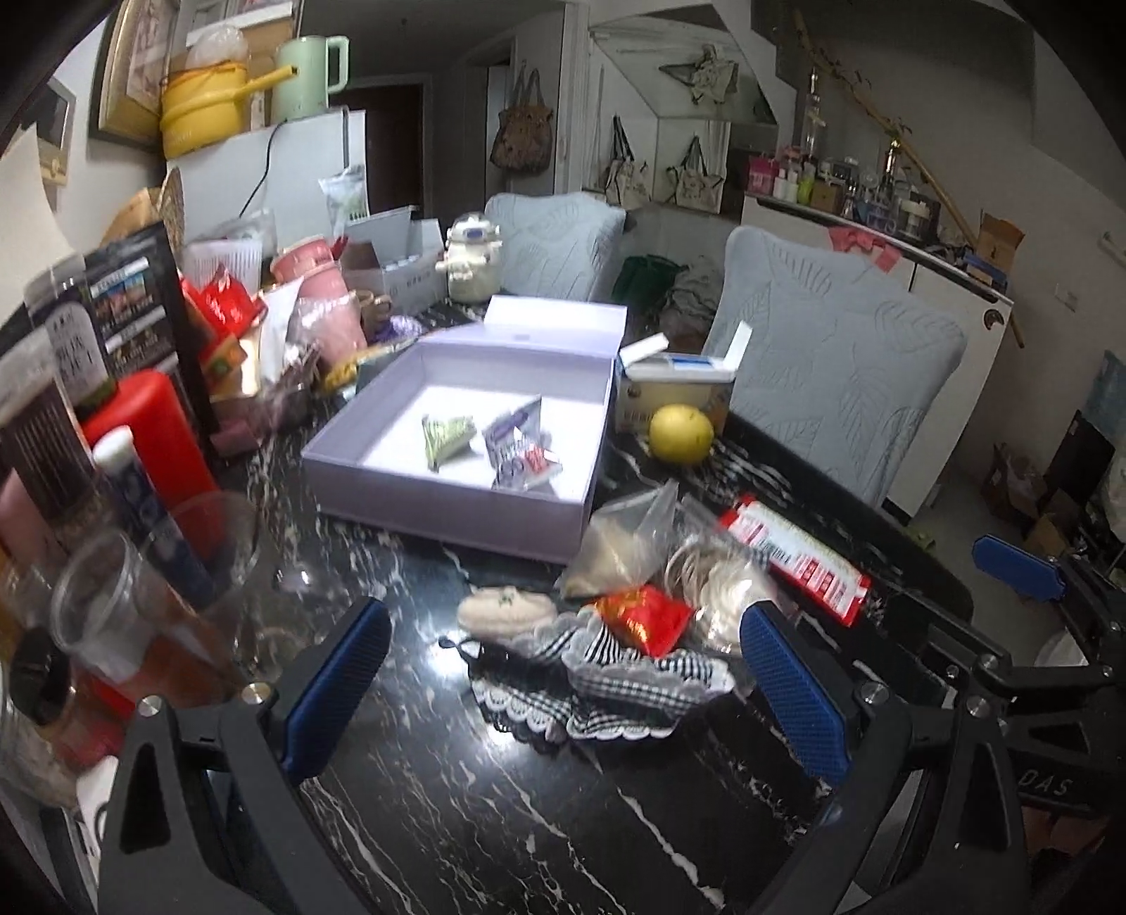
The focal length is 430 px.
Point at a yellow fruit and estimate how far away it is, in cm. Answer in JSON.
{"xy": [681, 433], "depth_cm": 35.6}
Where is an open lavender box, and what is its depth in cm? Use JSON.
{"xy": [395, 479], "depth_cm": 28.0}
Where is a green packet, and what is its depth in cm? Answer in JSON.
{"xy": [445, 435], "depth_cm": 37.5}
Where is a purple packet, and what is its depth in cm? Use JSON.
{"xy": [521, 451], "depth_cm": 31.5}
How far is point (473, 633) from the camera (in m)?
0.200
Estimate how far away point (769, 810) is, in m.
0.161
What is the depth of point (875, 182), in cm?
109.9
